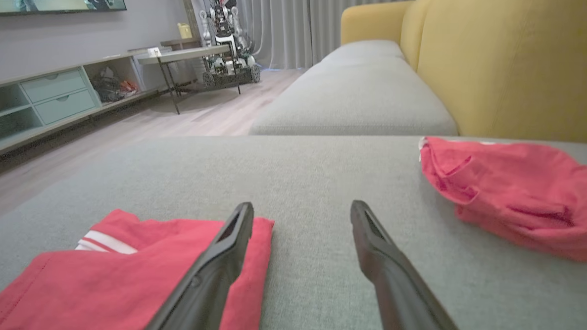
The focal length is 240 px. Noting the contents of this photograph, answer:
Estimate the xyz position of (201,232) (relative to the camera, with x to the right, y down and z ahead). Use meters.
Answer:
(-0.088, 0.065, 0.236)

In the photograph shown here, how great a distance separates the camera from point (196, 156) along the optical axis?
441 mm

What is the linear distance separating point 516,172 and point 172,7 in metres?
3.767

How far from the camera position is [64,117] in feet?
6.007

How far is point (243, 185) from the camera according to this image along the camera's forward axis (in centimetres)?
33.4

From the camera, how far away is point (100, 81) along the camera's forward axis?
2246 mm

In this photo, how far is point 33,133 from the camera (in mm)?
1650

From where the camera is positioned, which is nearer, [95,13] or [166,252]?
[166,252]

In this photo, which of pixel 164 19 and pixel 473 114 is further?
pixel 164 19

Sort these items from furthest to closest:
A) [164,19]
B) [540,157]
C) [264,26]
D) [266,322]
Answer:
1. [264,26]
2. [164,19]
3. [540,157]
4. [266,322]

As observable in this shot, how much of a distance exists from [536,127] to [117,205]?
744 millimetres

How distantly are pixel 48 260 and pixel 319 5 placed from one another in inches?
143.39

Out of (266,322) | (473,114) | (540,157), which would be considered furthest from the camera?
(473,114)

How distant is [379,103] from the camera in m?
0.667

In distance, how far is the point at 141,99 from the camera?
2.825m

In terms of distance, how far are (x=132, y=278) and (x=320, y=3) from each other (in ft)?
11.990

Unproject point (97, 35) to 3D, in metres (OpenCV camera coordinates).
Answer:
(-1.810, -1.202, 2.240)

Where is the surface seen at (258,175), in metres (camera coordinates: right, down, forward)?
(-0.049, 0.016, 0.351)

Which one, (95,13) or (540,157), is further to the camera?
(95,13)

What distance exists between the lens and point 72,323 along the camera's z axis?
16.3 centimetres

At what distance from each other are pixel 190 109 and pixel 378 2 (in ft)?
8.281

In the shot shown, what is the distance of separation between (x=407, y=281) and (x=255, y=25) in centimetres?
399.8

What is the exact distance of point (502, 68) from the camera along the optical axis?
460 mm
